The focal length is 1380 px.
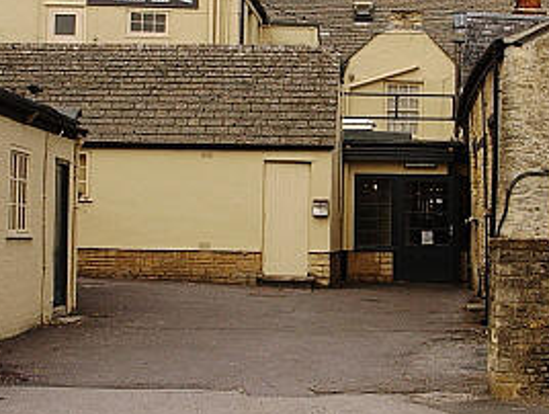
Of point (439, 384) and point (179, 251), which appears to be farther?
point (179, 251)

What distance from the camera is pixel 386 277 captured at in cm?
3252

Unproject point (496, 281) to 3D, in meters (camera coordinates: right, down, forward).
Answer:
(2.20, 0.74, 13.56)

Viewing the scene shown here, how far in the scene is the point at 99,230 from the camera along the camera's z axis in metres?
29.0

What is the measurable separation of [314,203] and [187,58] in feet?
16.3

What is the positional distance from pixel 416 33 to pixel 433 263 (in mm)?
11704

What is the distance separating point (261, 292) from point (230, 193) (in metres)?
2.61

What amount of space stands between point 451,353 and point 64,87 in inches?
583

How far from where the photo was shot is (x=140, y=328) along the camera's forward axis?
20158 mm

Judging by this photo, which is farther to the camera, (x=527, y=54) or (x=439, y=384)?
(x=527, y=54)

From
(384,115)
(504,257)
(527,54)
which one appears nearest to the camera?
(504,257)

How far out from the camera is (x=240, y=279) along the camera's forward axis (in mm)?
28656

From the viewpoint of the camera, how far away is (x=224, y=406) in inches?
545

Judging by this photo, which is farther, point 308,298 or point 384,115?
point 384,115

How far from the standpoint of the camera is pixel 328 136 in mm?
28451

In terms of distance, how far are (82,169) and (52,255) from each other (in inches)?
207

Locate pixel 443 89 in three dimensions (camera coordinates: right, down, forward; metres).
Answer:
(5.16, -3.60, 41.73)

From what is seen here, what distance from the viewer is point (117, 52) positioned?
3135 centimetres

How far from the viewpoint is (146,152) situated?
95.2ft

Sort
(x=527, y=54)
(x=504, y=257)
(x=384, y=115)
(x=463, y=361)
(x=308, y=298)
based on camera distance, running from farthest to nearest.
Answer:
1. (x=384, y=115)
2. (x=308, y=298)
3. (x=527, y=54)
4. (x=463, y=361)
5. (x=504, y=257)

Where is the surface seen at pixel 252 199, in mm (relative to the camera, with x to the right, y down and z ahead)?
(-435, -151, 28536)

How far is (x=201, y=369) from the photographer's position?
53.6 feet

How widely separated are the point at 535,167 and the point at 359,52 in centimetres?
2208
